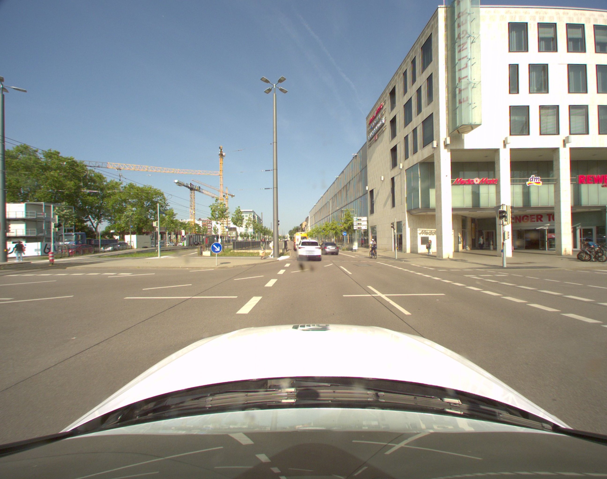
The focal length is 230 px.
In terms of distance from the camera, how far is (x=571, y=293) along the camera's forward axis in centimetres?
646

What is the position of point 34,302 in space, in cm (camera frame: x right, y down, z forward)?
(-709, 164, 590)

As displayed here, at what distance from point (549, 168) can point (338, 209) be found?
3932cm

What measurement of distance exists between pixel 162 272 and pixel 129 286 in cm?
360

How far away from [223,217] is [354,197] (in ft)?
88.9

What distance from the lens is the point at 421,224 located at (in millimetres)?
25037

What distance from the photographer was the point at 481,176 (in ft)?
73.9

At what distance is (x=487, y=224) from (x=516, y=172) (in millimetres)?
10583

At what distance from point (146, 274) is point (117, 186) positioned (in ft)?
218

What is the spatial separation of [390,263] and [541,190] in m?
19.8

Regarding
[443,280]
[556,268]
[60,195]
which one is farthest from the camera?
[60,195]

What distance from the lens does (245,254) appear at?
2416 cm

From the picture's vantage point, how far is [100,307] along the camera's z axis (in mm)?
5403

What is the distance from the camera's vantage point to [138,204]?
197 feet

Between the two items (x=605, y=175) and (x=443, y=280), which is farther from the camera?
(x=605, y=175)

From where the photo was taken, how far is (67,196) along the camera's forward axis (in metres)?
55.3

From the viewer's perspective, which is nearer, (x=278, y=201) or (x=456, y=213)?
(x=278, y=201)

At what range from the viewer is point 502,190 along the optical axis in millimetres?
19209

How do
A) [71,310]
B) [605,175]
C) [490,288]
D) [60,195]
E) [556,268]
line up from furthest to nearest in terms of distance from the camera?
[60,195], [605,175], [556,268], [490,288], [71,310]

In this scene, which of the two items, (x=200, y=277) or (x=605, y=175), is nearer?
(x=200, y=277)

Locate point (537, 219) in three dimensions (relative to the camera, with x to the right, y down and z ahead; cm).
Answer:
(2564, -211, 2537)

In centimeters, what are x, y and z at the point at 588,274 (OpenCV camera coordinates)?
(1270, 164, 1029)

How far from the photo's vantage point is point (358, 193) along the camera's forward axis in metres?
42.2
